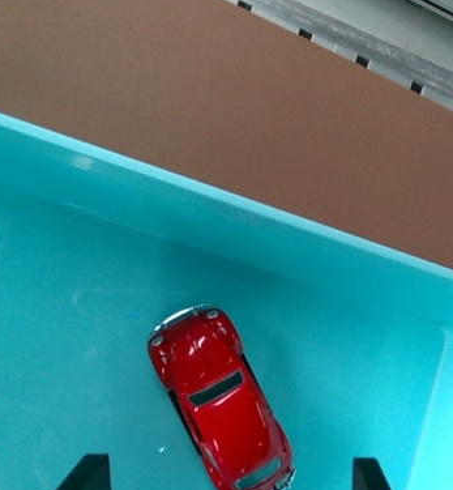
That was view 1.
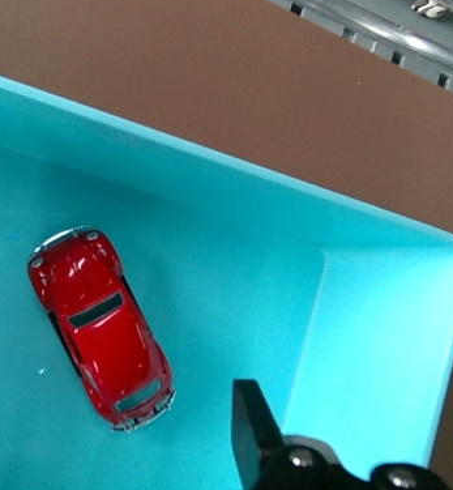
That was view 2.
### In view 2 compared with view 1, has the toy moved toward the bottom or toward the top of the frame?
Toward the top

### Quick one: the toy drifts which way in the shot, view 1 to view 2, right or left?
Left

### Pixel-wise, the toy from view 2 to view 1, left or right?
Right

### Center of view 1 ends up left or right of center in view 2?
Left

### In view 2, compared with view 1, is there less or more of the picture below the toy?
More

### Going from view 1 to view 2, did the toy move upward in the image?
Yes

